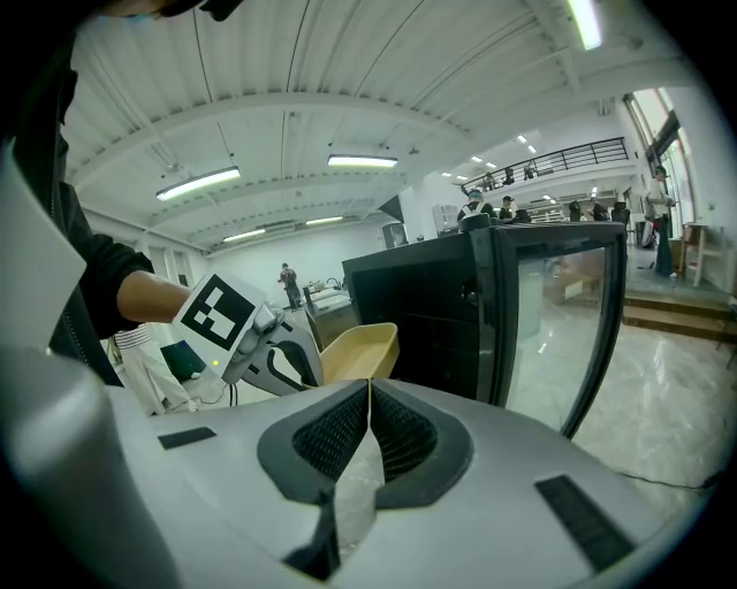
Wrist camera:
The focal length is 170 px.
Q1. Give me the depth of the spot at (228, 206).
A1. 283 cm, roughly.

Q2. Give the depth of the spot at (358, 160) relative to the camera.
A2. Its depth is about 228 cm.

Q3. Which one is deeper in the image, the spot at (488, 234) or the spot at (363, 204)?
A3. The spot at (363, 204) is the farther one.

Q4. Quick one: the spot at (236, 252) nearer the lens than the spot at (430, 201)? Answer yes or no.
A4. no

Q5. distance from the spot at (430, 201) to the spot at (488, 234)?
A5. I get 438 cm.

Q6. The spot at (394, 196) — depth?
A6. Close to 483 cm.

